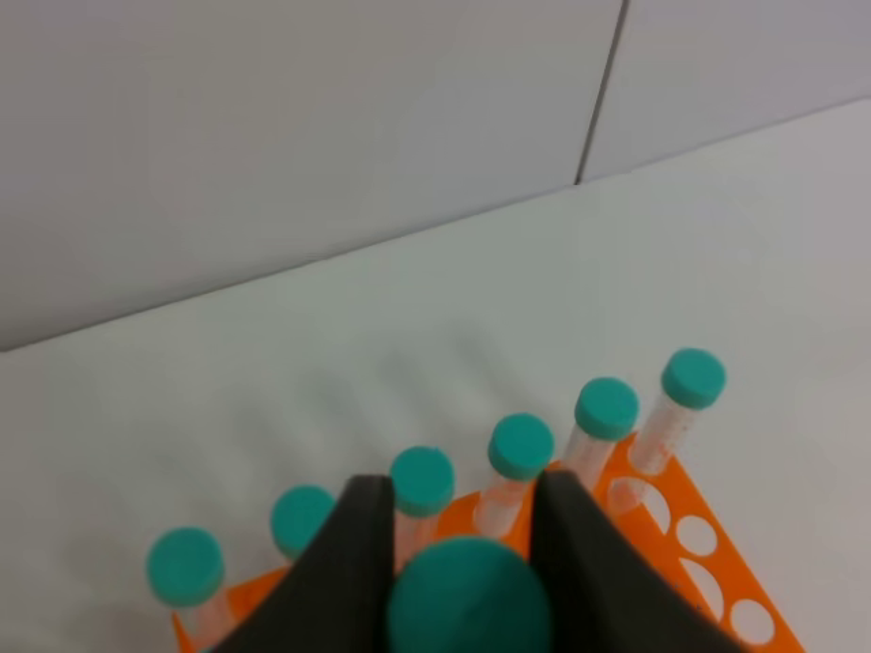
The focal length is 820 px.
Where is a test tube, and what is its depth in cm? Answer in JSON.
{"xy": [470, 610], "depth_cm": 9.4}
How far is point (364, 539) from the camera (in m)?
0.099
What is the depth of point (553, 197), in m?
0.451
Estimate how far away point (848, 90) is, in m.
0.541
